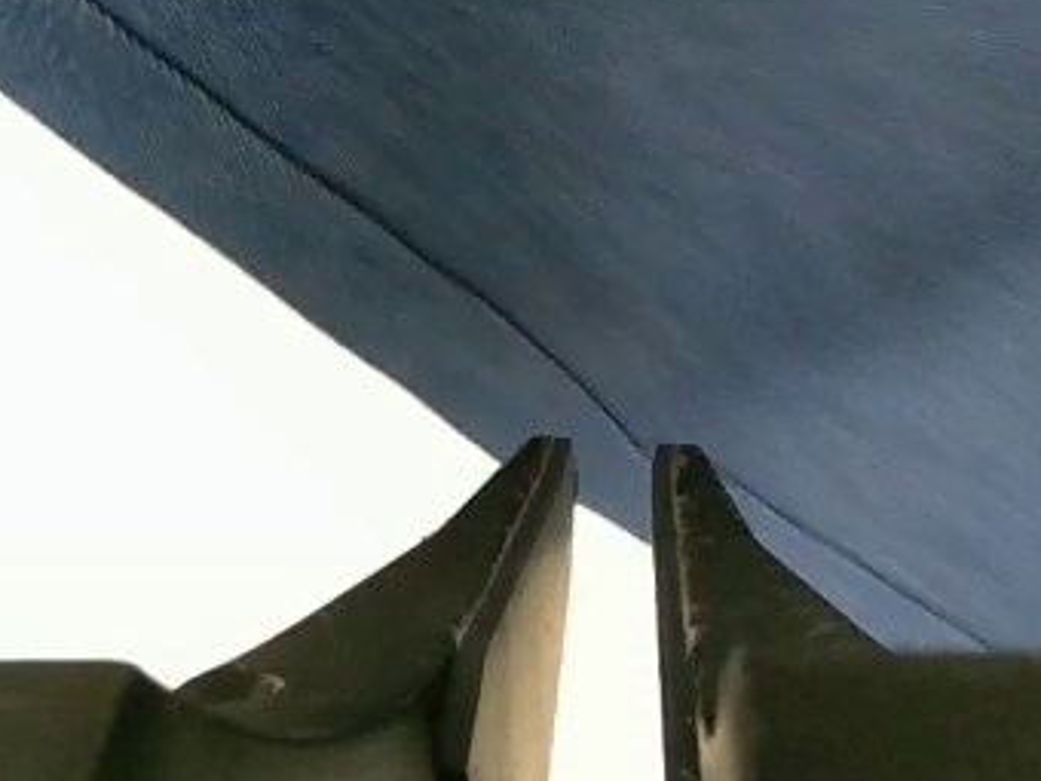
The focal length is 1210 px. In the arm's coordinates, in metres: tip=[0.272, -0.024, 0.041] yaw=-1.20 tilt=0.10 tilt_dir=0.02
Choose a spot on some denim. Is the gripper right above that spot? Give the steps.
Denim: pixel (1014, 68)
Where the gripper would land: (609, 296)
Error right in the image ~ 0.049 m
Error up in the image ~ 0.039 m
Image right, in the arm's axes = (cos(yaw), sin(yaw)) = (cos(-1.20), sin(-1.20)) = (0.362, -0.932)
Image up, in the arm's axes = (-sin(yaw), cos(yaw)) = (0.932, 0.362)
Move = error right * image right + error up * image up = 0.049 * (0.362, -0.932) + 0.039 * (0.932, 0.362) = (0.054, -0.032) m
Target = tip + move = (0.272, -0.024) + (0.054, -0.032) = (0.326, -0.056) m
Length of the move = sqrt(0.054**2 + (-0.032)**2) = 0.063 m
Lined up (within 0.02 m)? 0.063 >= 0.02, so no
